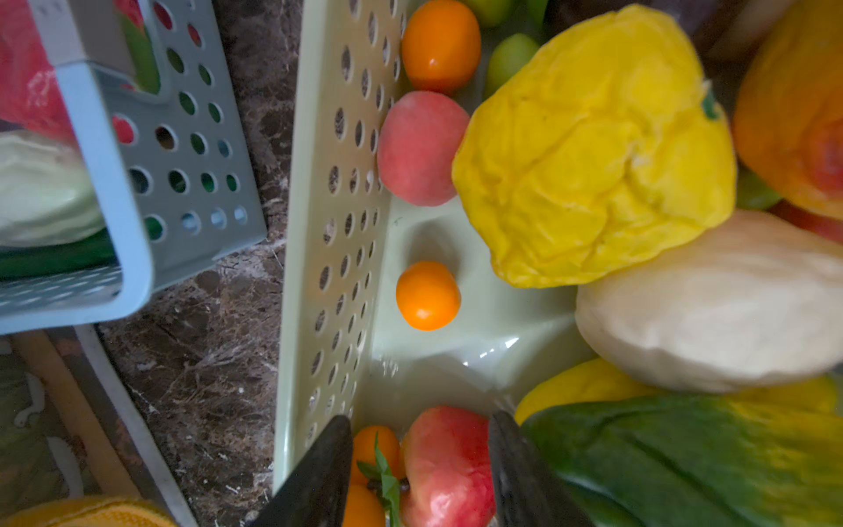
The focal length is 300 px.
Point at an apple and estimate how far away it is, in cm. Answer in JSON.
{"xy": [449, 498], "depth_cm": 13.4}
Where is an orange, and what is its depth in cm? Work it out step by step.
Location: (440, 45)
Opposite edges: (401, 47), (480, 47)
Size in pixels = 480 - 401 = 79 px
Real size ≈ 3.2 cm
Depth = focal length * real size / size in pixels = 300 * 3.2 / 79 = 12.2 cm
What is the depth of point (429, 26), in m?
0.111
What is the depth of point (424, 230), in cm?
16.0
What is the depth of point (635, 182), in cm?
6.5
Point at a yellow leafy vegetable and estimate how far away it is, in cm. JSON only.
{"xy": [595, 169], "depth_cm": 6.7}
